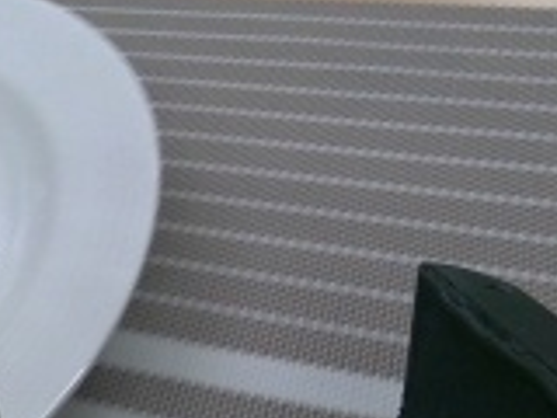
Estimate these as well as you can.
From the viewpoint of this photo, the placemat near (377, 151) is 243 millimeters away.
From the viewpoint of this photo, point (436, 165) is 238 millimeters away.
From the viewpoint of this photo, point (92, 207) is 188 millimeters away.
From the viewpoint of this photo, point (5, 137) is 225 millimeters away.
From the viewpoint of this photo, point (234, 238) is 223 millimeters away.
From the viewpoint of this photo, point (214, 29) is 287 millimeters away.
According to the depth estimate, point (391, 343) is 199 millimeters from the camera.
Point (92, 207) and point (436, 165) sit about 106 millimeters from each other.
